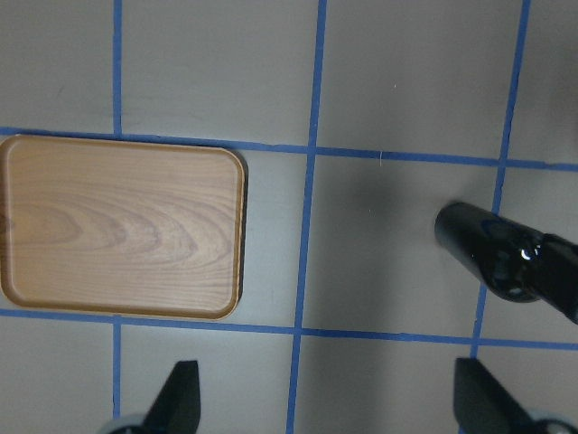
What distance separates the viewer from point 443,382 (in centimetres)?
57.4

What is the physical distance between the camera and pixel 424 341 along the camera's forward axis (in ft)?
1.853

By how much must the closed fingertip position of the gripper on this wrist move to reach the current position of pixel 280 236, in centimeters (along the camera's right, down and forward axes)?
(-2.8, -3.2, 38.0)

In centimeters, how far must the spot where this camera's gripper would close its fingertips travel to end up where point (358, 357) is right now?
43.5

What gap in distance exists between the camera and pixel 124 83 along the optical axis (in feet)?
1.671

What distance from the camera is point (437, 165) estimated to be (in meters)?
0.528

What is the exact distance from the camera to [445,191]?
1.749 feet

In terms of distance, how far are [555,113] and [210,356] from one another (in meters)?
0.544

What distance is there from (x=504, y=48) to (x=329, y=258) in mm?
335

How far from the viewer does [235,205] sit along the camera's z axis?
0.531m

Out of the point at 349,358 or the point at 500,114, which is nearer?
the point at 500,114

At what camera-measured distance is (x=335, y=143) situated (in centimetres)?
52.2

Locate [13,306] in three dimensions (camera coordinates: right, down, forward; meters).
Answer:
(-0.369, 0.119, 0.551)

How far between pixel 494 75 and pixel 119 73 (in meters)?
0.457

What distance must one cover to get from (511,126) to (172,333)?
20.15 inches

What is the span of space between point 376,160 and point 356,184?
0.039 meters

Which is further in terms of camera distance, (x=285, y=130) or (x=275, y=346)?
(x=275, y=346)

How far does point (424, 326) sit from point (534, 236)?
0.233 meters

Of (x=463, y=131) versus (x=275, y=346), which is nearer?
(x=463, y=131)

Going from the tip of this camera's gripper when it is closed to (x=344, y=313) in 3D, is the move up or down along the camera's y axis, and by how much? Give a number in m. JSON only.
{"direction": "down", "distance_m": 0.071}

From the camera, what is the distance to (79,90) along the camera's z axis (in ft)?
1.674

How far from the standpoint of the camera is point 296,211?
1.756 ft

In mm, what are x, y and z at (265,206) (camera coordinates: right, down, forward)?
(-36, -12, 534)

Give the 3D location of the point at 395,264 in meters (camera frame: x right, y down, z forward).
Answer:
(0.134, 0.063, 0.547)

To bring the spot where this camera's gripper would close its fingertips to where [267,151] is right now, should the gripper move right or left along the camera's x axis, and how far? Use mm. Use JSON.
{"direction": "left", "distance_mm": 43}
